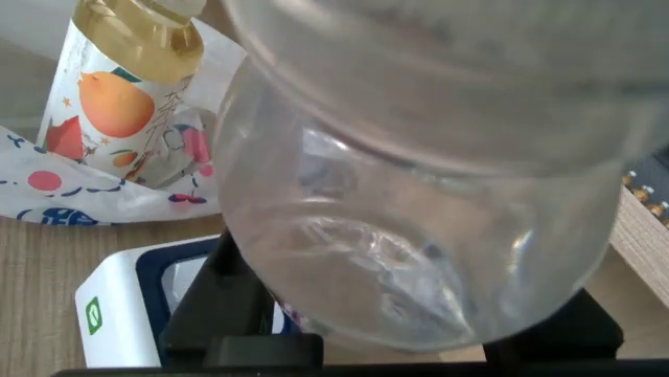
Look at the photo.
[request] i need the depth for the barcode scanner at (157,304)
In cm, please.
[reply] 17.8 centimetres
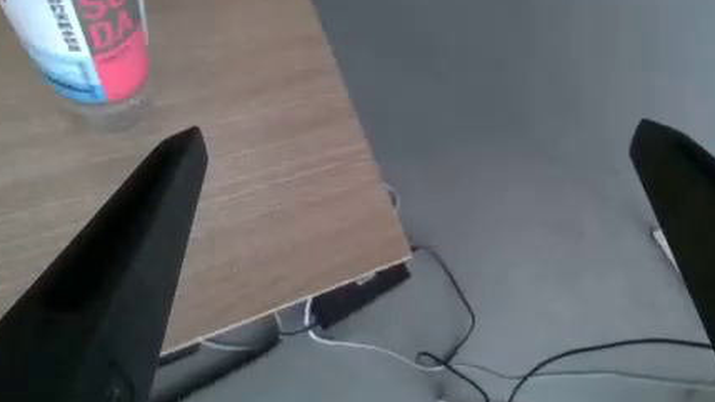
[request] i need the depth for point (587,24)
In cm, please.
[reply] 148.1 centimetres
